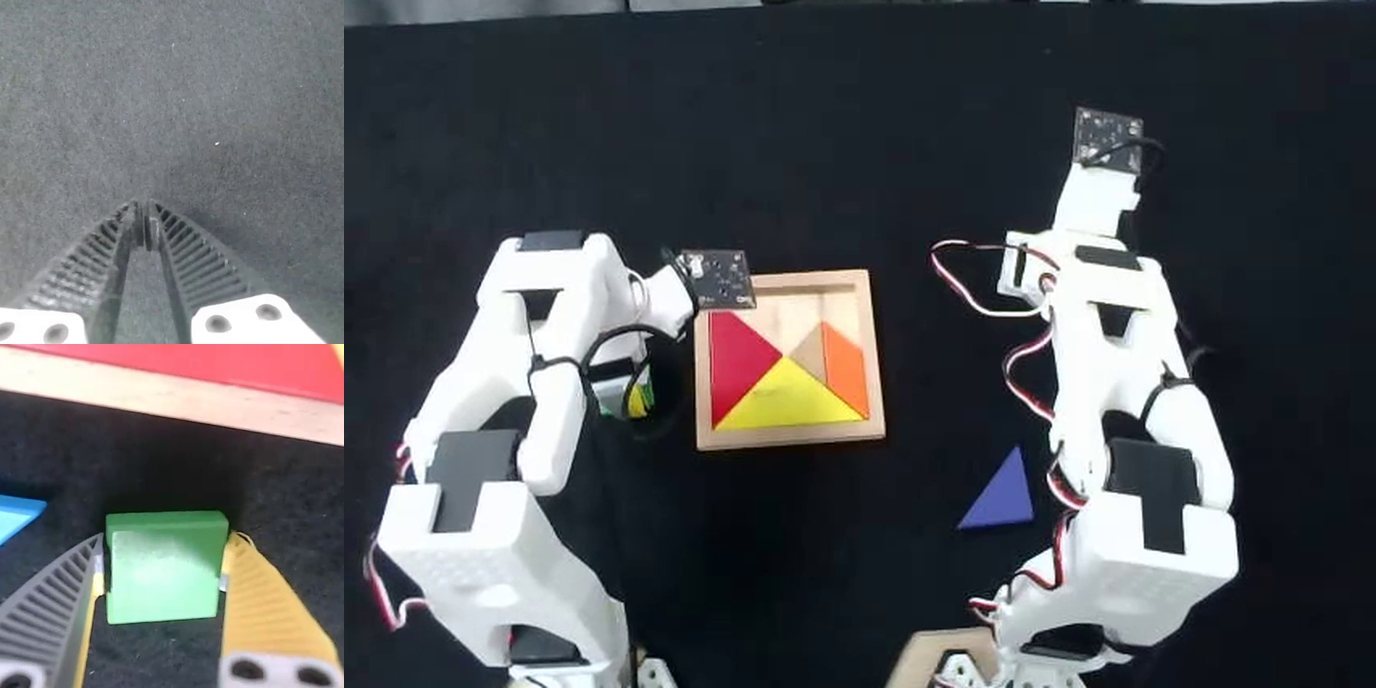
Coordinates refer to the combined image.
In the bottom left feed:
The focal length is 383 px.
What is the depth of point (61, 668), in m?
0.078
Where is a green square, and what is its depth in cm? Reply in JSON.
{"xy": [165, 567], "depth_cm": 11.5}
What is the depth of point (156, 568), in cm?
11.5
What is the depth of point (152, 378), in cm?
8.9
